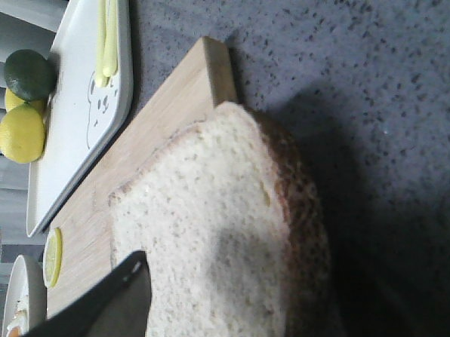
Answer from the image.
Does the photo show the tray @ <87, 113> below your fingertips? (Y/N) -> N.
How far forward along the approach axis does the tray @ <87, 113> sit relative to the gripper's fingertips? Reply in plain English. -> The fingertips would draw even with the tray @ <87, 113> after a forward move of 0.306 meters.
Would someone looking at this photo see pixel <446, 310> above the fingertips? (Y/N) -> N.
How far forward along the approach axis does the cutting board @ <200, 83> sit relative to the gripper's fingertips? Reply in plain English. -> The fingertips would draw even with the cutting board @ <200, 83> after a forward move of 0.098 meters.
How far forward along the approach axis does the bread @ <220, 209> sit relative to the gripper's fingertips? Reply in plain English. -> The fingertips would draw even with the bread @ <220, 209> after a forward move of 0.023 meters.
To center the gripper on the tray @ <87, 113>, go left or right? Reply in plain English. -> Compared with the jaws, the tray @ <87, 113> is off to the left.
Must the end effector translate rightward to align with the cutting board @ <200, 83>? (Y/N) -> N
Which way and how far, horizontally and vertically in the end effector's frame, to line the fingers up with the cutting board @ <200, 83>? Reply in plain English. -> Aligning the claw with the cutting board @ <200, 83> in gripper coordinates takes 0.024 meters to the left and 0.047 meters up.
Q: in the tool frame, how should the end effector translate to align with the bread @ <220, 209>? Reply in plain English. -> For a straight-on approach to the bread @ <220, 209>, shift the end effector 0.010 meters to the left and 0.011 meters up.
